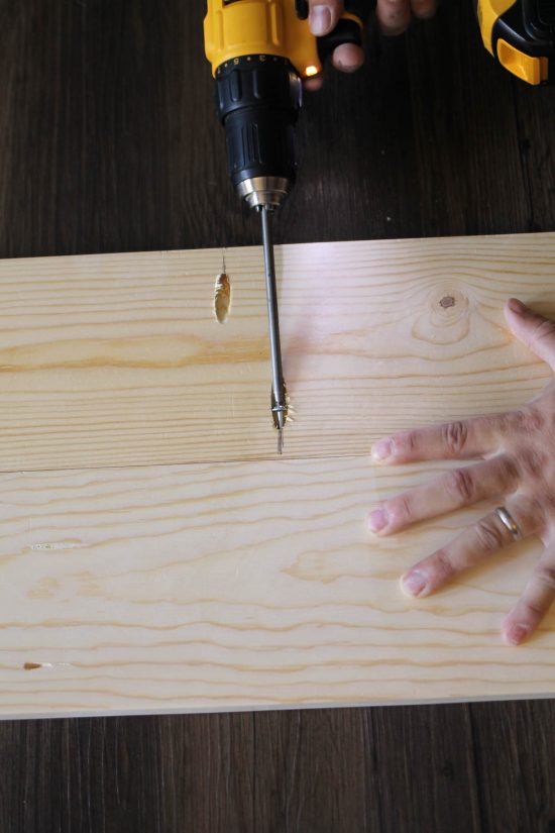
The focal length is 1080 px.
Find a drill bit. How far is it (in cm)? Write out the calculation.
Location: (273, 332)
Endpoints: (265, 205), (280, 453)
Size in pixels = √((280 − 265)² + (453 − 205)²) = 248 px
Real size ≈ 13.3 cm
Depth = focal length × real size ÷ size in pixels = 1080 × 13.3 ÷ 248 = 57.9 cm
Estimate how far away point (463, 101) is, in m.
0.745
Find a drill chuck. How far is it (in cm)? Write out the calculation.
Location: (258, 125)
Endpoints: (256, 55), (264, 204)
Size in pixels = √((264 − 256)² + (204 − 55)²) = 149 px
Real size ≈ 8.2 cm
Depth = focal length × real size ÷ size in pixels = 1080 × 8.2 ÷ 149 = 59.4 cm
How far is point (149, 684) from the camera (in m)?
0.540
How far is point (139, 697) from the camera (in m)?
0.539
